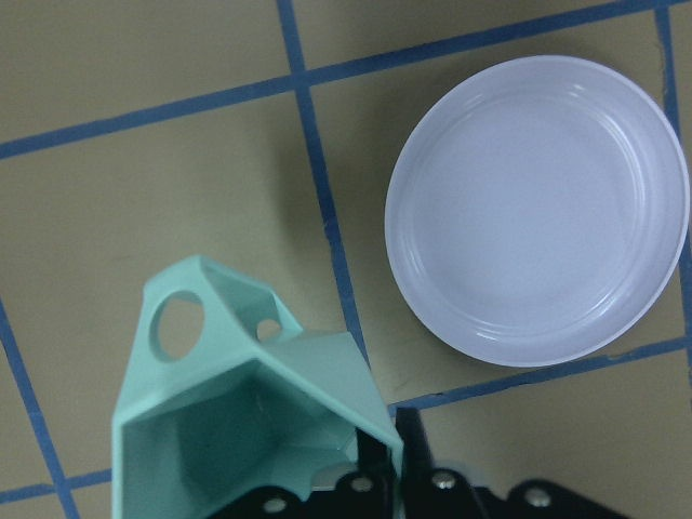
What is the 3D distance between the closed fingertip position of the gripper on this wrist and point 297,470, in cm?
6.9

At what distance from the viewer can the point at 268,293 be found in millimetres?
266

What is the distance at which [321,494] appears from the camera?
11.6cm

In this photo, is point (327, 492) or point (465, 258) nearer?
point (327, 492)

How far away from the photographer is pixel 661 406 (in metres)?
0.380

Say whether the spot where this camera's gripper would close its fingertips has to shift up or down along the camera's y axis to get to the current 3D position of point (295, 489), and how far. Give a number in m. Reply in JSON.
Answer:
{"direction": "down", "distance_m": 0.033}

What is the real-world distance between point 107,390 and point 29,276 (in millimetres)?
97

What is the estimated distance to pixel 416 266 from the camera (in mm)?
339

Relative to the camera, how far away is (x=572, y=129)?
0.334m

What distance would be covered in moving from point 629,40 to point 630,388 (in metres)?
0.247

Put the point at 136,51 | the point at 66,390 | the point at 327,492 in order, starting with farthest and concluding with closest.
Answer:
the point at 66,390 → the point at 136,51 → the point at 327,492

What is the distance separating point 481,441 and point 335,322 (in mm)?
146

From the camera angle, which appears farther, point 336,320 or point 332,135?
point 336,320

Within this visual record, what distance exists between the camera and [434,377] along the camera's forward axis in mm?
369

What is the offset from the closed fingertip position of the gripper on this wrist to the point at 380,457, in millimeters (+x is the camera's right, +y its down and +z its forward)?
(-5, -8, -33)

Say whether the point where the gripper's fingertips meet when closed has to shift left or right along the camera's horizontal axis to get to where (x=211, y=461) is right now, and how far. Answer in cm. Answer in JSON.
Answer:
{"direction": "left", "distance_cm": 6.2}

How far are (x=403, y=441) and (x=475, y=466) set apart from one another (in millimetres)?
284

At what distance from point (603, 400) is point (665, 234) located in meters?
0.132

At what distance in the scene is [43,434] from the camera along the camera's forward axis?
36.6 cm

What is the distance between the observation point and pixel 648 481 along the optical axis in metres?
0.391

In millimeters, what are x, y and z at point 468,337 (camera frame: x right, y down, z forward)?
(82, 52, 344)

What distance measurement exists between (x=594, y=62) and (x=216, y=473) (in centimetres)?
33.2

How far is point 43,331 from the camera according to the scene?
0.352 meters

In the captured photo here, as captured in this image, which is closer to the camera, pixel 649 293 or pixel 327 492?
pixel 327 492

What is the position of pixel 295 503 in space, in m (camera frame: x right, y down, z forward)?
(-0.011, 0.051, 0.106)

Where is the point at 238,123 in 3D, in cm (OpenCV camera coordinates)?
(-7.3, -9.1, 33.0)

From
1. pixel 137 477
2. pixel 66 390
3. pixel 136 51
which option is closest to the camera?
pixel 137 477
